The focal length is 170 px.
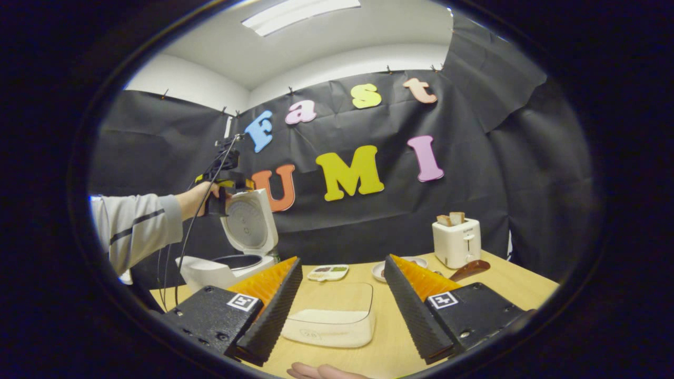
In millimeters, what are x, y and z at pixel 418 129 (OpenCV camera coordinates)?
(499, -451, 915)

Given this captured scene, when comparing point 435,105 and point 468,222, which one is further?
point 435,105

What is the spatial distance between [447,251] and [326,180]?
773 mm

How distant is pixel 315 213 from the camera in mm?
1001

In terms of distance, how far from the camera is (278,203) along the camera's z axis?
1029 mm

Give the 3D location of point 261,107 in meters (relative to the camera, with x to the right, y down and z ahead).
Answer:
(-0.674, -0.840, 1.168)

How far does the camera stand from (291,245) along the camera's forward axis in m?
0.994

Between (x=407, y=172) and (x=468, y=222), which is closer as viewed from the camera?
(x=468, y=222)

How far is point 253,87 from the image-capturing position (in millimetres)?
1957

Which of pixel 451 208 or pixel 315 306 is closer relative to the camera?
pixel 315 306

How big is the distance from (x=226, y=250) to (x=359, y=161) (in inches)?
43.61

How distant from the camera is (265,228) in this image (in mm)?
503

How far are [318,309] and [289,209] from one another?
77.0cm

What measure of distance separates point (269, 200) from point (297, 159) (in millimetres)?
349

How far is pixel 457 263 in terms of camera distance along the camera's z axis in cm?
39.3

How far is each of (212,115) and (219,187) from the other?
1.214 m

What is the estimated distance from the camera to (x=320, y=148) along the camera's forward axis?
1021 millimetres

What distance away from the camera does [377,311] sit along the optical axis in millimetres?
300

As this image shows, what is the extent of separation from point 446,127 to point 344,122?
26.69 inches

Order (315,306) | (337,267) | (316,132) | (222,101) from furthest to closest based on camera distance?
(222,101), (316,132), (337,267), (315,306)

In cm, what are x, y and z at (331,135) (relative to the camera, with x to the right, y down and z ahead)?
(-5.0, -41.5, 101.4)

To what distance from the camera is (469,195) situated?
0.773 metres

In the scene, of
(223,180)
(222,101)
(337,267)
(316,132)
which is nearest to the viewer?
(223,180)
